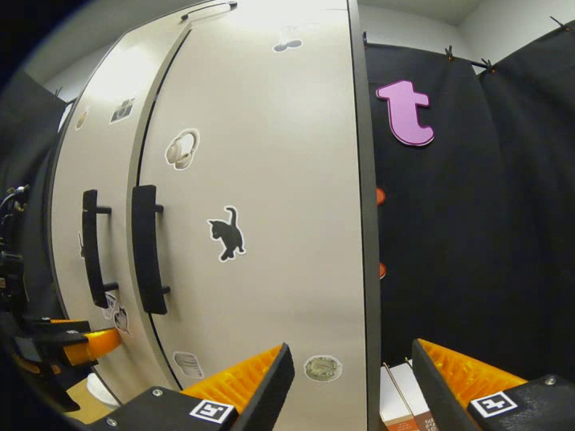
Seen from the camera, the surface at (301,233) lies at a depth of 9.5 in.
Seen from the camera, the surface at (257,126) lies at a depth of 9.9 in.
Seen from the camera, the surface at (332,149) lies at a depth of 9.7 in.
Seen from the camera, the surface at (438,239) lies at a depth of 24.5 in.
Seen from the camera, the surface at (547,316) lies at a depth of 15.9 in.
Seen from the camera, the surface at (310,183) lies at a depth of 9.6 in.
